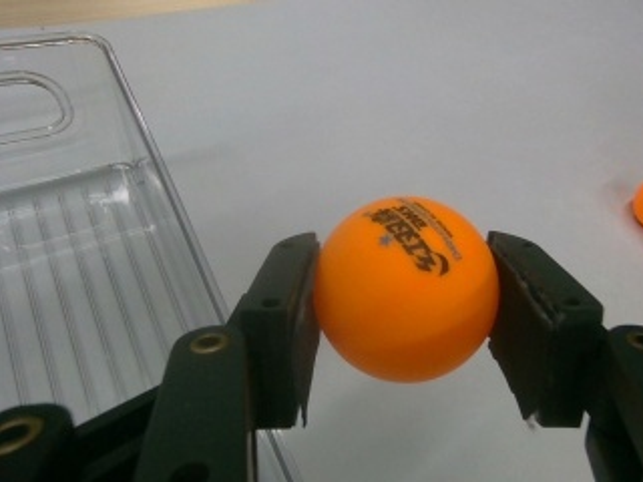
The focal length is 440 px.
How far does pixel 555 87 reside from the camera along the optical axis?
34.0 cm

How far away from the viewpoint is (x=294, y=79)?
0.292 m

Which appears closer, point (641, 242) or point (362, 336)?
point (362, 336)

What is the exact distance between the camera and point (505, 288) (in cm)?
8.0

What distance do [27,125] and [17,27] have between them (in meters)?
0.085

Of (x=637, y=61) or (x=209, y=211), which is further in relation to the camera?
(x=637, y=61)

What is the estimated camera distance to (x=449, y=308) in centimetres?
6.8

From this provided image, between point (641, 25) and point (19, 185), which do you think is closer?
point (19, 185)

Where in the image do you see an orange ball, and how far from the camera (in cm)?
(406,290), 6.8 cm

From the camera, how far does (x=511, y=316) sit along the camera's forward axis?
0.078 m

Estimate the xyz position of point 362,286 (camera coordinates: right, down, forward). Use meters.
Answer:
(0.007, 0.007, 0.071)

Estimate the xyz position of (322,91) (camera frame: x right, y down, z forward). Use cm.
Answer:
(0.1, -9.9, 29.1)

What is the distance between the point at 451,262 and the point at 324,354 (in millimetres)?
141

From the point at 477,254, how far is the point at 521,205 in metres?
0.221

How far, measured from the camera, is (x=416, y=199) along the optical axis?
0.261ft

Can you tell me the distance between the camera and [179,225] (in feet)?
0.735

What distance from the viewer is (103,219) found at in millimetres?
219

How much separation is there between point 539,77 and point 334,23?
17.2 centimetres
